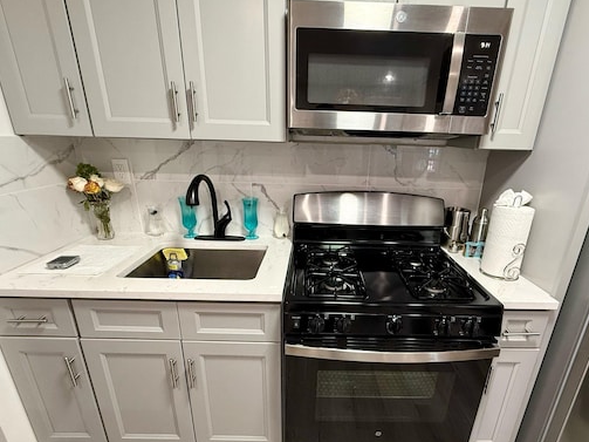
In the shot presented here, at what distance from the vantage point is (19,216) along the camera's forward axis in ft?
4.54

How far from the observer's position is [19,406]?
4.48ft

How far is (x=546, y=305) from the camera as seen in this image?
3.48 ft

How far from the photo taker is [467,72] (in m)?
1.13

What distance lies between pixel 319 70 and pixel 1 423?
187cm

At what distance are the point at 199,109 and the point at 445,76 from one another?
97cm

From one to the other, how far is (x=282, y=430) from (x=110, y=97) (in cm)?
157

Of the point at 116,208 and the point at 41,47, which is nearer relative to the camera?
the point at 41,47

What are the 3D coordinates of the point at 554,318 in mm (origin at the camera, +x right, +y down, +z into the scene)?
(1023, 383, 1103)

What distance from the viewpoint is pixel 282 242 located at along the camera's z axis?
1.66 metres

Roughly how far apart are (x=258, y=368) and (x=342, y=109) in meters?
1.09

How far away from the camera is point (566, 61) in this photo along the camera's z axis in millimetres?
1105

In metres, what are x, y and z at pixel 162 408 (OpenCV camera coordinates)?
(-0.57, 0.82, 1.34)

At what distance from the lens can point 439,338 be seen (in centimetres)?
106

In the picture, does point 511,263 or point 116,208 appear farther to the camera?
point 116,208

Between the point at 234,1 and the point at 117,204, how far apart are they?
1.18 meters

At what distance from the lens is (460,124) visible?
3.89 feet

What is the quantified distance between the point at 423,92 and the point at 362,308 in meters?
0.85

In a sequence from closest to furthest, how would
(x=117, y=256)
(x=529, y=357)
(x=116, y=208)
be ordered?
(x=529, y=357) < (x=117, y=256) < (x=116, y=208)

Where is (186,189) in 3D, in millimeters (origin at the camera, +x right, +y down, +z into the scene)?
(-570, -163, 1726)

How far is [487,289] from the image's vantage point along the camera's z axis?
1168mm

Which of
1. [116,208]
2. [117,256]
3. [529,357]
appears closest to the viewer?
[529,357]

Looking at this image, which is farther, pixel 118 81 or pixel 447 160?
pixel 447 160
